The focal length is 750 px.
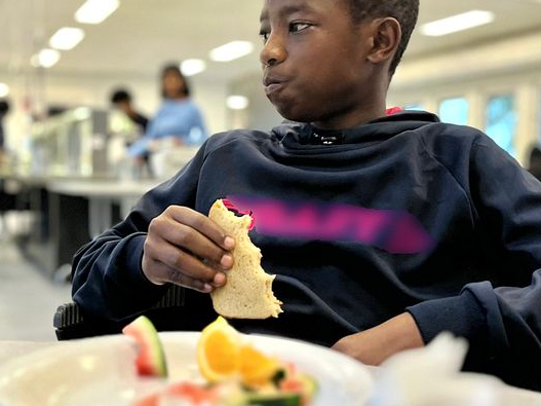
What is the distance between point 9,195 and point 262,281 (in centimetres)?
595

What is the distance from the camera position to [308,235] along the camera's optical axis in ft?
3.33

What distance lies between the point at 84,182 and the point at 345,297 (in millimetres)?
4134

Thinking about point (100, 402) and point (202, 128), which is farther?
point (202, 128)

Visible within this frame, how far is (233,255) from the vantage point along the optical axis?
0.84m

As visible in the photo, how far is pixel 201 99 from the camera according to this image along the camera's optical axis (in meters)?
16.7

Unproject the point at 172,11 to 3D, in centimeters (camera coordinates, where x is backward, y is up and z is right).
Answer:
(-940, 242, -124)

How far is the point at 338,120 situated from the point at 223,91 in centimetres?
1600

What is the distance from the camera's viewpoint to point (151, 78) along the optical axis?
52.0 ft

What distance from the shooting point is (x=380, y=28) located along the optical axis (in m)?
1.11

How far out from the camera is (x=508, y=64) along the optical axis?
1075cm

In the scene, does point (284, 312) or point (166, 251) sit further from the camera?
point (284, 312)

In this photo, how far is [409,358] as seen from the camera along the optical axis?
348 mm

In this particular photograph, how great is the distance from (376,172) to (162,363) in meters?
0.51

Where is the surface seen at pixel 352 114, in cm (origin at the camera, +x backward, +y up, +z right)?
(-112, 13, 12)

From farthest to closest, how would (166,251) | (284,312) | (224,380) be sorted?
(284,312), (166,251), (224,380)

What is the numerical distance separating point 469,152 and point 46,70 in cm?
1515

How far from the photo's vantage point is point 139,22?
1008cm

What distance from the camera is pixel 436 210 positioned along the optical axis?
1015 mm

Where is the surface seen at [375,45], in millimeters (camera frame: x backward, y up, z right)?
(-1106, 231, 154)

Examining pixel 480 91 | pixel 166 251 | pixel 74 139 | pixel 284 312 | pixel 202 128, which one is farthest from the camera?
pixel 480 91

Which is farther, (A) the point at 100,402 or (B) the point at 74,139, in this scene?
(B) the point at 74,139

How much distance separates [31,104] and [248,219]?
11.0m
